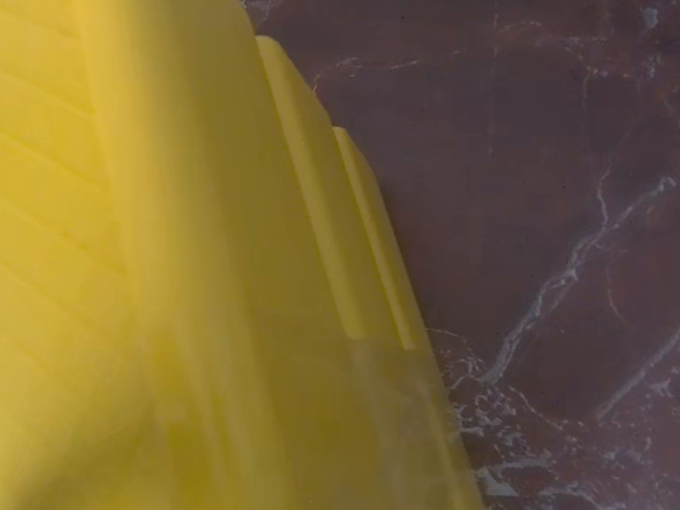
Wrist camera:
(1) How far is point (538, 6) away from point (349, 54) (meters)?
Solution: About 0.087 meters.
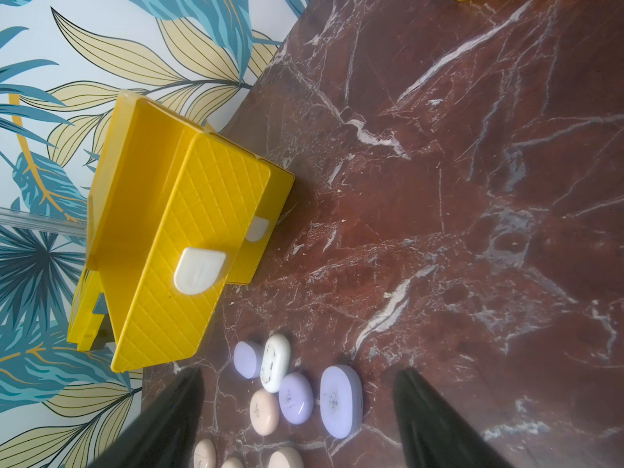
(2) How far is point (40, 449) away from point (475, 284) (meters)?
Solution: About 0.917 meters.
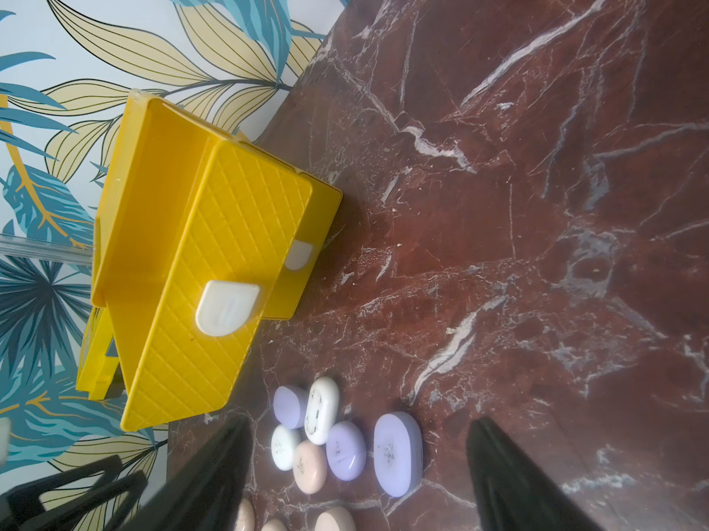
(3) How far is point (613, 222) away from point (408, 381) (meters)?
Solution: About 0.201 meters.
